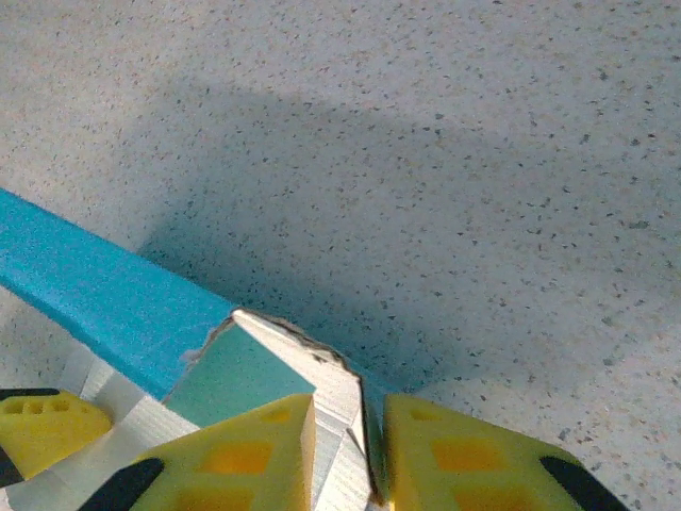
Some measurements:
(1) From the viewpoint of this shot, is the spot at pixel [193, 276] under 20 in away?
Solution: yes
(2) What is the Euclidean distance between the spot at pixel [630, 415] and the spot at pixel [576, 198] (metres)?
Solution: Around 0.096 m, point to point.
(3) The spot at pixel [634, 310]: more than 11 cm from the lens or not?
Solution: yes
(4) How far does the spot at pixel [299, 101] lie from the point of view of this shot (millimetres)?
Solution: I'd say 263 mm.
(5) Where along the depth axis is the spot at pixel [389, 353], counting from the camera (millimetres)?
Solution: The spot at pixel [389, 353] sits about 213 mm away.
